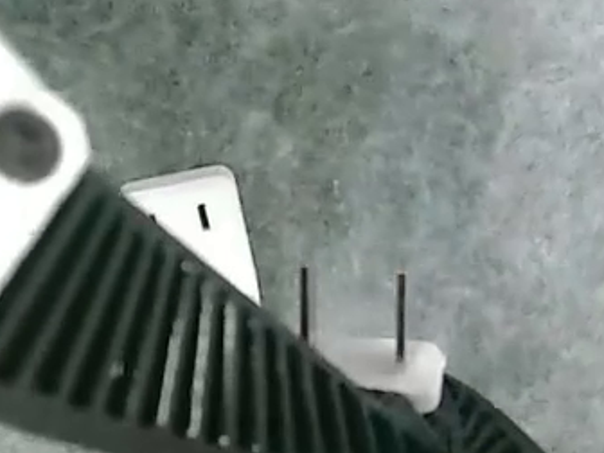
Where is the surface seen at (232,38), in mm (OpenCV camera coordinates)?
(-17, -48, 212)

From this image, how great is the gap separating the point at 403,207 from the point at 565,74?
0.059m

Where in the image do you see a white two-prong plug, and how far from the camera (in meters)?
(376, 365), 0.113 meters

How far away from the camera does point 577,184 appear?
0.763 feet

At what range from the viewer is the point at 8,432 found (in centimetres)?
22.9

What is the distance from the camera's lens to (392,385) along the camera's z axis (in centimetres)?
11.2

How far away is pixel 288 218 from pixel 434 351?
113mm

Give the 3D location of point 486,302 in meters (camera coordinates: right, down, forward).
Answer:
(0.055, 0.023, 0.238)

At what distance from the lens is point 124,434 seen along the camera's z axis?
0.071 meters

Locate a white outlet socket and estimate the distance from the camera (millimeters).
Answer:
(209, 230), 203 millimeters

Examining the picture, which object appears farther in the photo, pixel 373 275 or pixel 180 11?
pixel 373 275

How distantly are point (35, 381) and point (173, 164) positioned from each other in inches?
6.14

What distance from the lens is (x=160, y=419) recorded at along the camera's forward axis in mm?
72

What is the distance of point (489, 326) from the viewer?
0.786ft

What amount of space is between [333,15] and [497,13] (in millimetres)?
45

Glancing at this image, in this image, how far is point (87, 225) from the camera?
0.070 m

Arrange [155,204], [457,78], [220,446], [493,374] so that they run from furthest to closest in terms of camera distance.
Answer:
[493,374] > [457,78] > [155,204] > [220,446]

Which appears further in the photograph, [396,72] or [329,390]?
[396,72]

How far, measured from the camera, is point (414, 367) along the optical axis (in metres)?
0.113
